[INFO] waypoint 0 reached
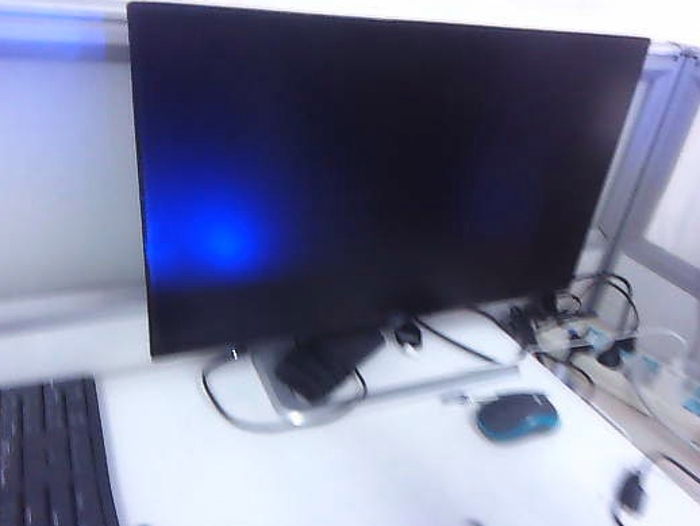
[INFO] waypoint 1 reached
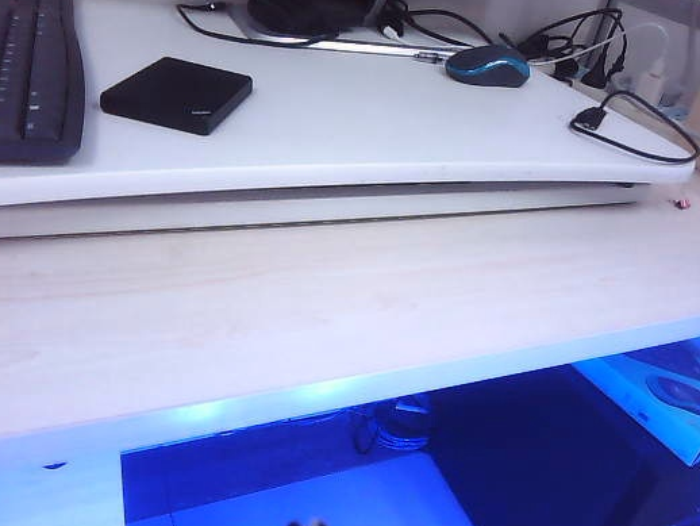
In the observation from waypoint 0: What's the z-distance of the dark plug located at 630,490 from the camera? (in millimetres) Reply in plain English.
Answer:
Close to 626 millimeters.
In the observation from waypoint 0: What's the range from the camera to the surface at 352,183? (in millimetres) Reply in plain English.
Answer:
Around 596 millimeters.
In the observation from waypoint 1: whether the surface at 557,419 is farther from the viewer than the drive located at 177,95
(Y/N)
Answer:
Y.
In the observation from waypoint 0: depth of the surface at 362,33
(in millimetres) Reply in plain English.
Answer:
Roughly 530 millimeters.
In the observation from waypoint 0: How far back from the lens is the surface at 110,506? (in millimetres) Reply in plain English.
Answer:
527 millimeters, roughly.
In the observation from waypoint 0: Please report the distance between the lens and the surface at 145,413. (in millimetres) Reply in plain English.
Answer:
652 millimeters from the camera.
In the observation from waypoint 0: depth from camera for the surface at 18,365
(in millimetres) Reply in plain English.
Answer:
About 643 millimeters from the camera.
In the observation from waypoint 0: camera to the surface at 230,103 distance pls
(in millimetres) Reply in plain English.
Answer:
512 millimeters or so.
